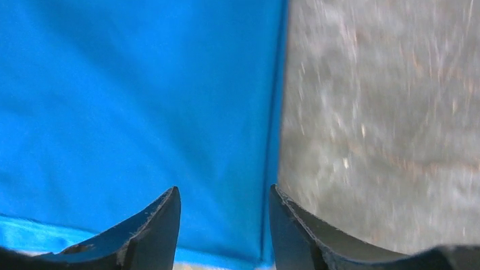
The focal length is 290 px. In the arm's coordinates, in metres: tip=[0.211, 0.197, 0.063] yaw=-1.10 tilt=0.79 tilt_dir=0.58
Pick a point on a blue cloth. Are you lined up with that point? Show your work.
Blue cloth: at (112, 95)
Going straight down, the gripper lands at: (233, 177)
Gap right in the image ≈ -0.085 m
Gap up in the image ≈ 0.057 m
Image right, in the arm's axes = (cos(yaw), sin(yaw)) = (cos(-1.10), sin(-1.10)) = (0.454, -0.891)
Image up, in the arm's axes = (-sin(yaw), cos(yaw)) = (0.891, 0.454)
Move = gap right * image right + gap up * image up = -0.085 * (0.454, -0.891) + 0.057 * (0.891, 0.454) = (0.012, 0.102) m
Goal = tip + move = (0.211, 0.197) + (0.012, 0.102) = (0.223, 0.299) m
Length of the move = sqrt(0.012^2 + 0.102^2) = 0.103 m
Lined up (within 0.02 m)? 0.103 >= 0.02, so no
